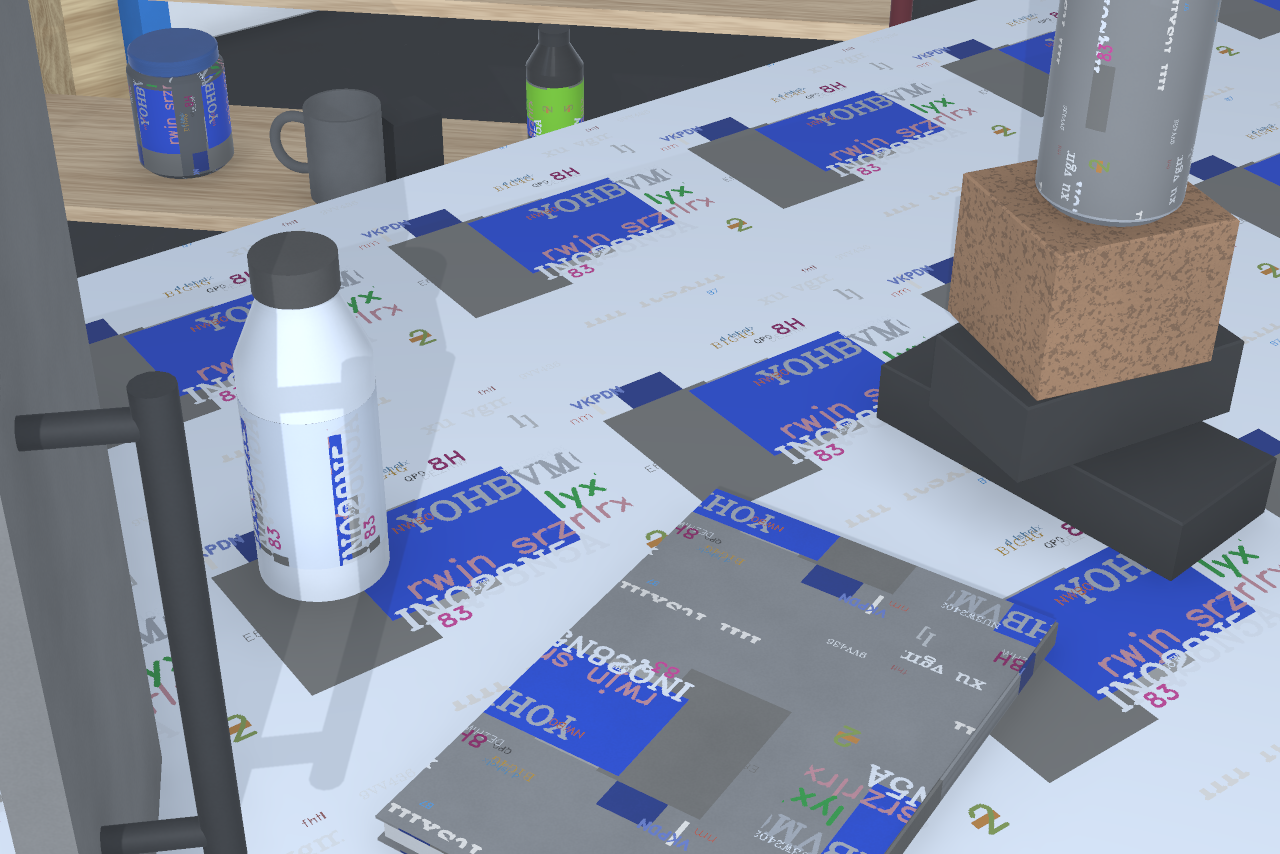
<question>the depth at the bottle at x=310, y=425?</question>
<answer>67.4 cm</answer>
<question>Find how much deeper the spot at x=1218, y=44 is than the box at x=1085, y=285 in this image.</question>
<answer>43.2 cm</answer>
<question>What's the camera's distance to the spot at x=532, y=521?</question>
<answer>75.8 cm</answer>
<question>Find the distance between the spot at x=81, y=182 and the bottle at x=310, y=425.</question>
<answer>127.0 cm</answer>
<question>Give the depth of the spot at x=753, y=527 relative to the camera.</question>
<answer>73.8 cm</answer>
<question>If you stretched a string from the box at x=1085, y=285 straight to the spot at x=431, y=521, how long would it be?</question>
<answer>25.8 cm</answer>
